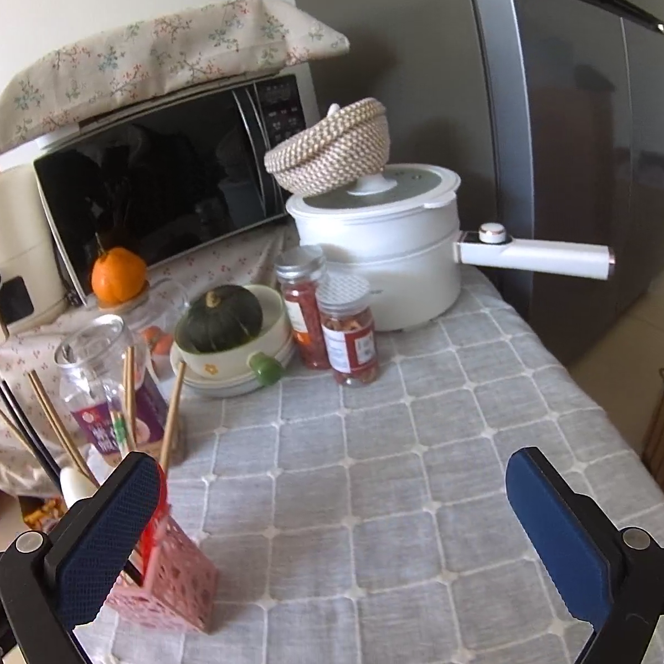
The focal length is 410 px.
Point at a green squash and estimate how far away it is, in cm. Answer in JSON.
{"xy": [225, 317], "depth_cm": 48.3}
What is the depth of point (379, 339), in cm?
54.9
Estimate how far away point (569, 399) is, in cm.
38.8
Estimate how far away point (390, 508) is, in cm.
33.8
